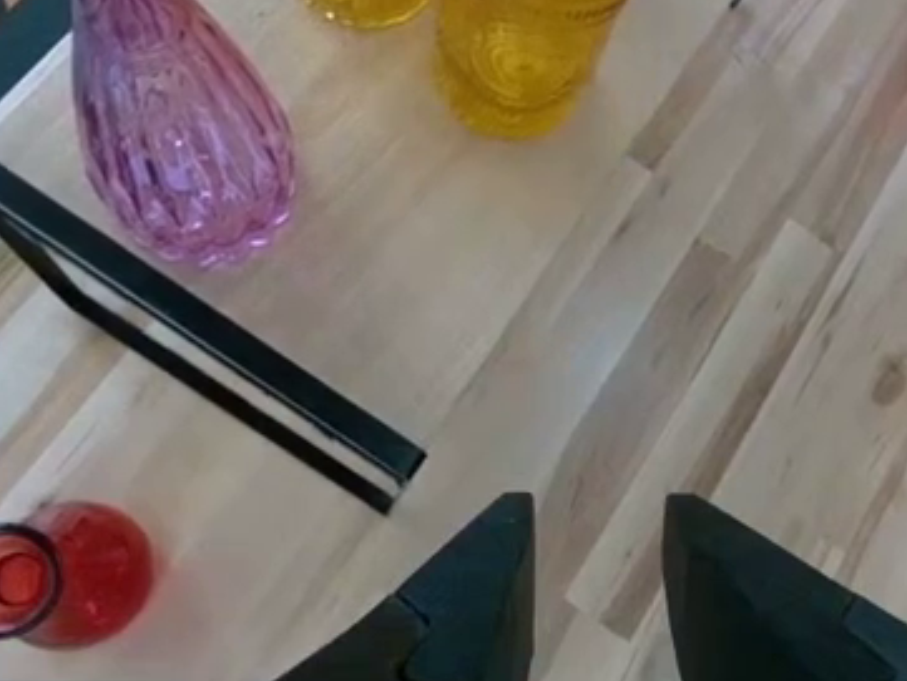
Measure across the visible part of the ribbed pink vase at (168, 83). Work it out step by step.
Actual span ≈ 5.1 cm
Edges: (77, 111), (246, 61)
Apparent span = sqrt((246 - 77)^2 + (111 - 61)^2) = 176 px
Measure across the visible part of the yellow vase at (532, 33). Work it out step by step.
Actual span ≈ 6.1 cm
Edges: (440, 33), (609, 33)
Apparent span = 609 - 440 = 169 px
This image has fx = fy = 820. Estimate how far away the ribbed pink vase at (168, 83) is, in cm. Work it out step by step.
Distance = focal length * actual span / apparent span = 820 * 5.1 / 176 = 23.8 cm
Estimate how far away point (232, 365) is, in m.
0.265
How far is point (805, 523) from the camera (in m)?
0.480
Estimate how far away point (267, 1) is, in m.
0.325
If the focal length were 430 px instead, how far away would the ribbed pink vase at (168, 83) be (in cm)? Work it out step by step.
Distance = focal length * actual span / apparent span = 430 * 5.1 / 176 = 12.5 cm
